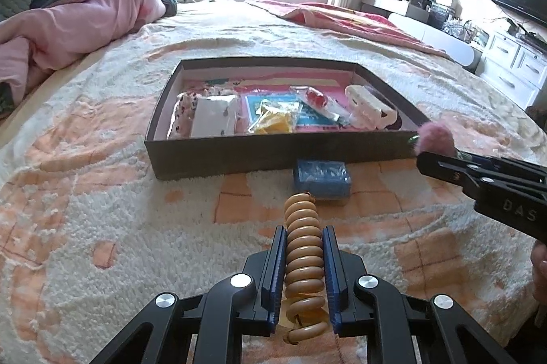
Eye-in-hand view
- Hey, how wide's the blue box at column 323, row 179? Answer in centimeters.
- approx. 4.4 centimeters
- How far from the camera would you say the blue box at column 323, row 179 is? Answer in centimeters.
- approx. 18.6 centimeters
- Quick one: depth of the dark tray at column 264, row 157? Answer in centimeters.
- approx. 20.4 centimeters
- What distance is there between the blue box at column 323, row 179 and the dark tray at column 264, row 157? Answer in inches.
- approx. 2.1 inches
